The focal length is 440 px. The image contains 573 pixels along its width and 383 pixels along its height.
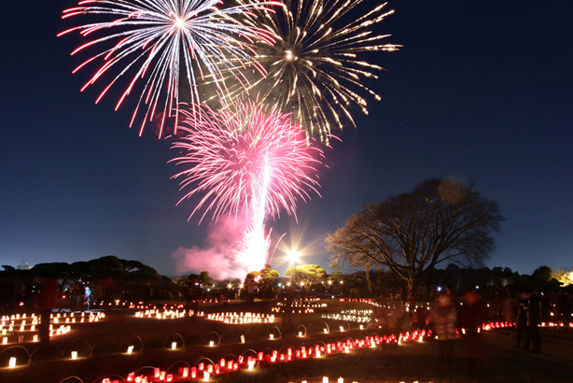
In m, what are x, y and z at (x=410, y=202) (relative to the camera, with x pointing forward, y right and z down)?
(42.91, 12.85, 1.35)

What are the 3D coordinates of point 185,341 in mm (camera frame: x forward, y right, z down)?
(15279, -3316, 5257)

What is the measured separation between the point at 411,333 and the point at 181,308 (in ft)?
59.5

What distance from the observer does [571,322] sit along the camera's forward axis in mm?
24034

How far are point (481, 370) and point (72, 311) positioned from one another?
24708 mm

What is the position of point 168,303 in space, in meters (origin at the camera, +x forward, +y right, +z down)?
(32.20, -8.05, 8.22)

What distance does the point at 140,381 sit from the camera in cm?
984

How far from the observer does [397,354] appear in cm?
1346

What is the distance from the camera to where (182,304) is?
107 ft

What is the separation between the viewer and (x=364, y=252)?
146 feet

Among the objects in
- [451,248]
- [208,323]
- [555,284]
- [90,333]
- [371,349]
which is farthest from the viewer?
[555,284]

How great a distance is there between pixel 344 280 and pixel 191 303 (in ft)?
165

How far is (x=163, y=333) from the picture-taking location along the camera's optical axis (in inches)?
734

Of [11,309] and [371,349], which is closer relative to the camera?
[371,349]

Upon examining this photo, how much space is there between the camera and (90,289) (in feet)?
117

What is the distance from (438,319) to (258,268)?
26627 millimetres

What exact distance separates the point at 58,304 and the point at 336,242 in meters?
25.7

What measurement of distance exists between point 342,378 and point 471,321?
3.55 m

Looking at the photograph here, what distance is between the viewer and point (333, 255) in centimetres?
4764

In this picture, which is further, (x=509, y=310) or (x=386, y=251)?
(x=386, y=251)

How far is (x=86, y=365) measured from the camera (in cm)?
1198

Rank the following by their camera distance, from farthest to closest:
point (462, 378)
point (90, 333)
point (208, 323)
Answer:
point (208, 323) > point (90, 333) > point (462, 378)

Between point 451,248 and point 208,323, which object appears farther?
point 451,248
